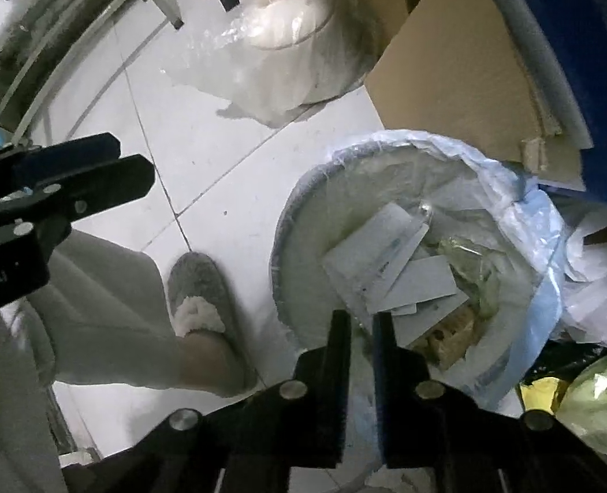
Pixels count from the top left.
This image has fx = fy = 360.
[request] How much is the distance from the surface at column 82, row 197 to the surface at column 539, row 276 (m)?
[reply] Approx. 0.279 m
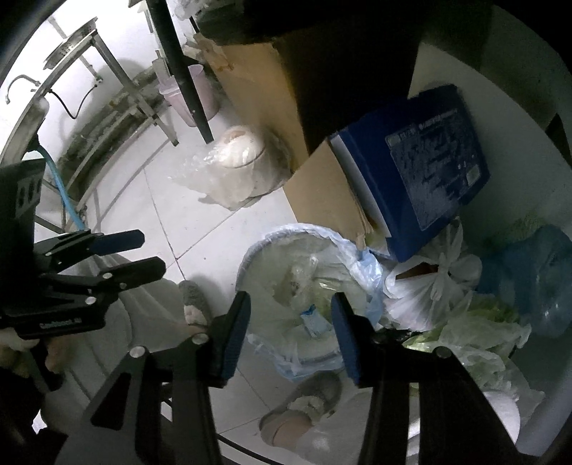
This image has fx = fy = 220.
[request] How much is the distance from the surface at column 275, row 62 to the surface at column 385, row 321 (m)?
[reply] Approx. 0.499 m
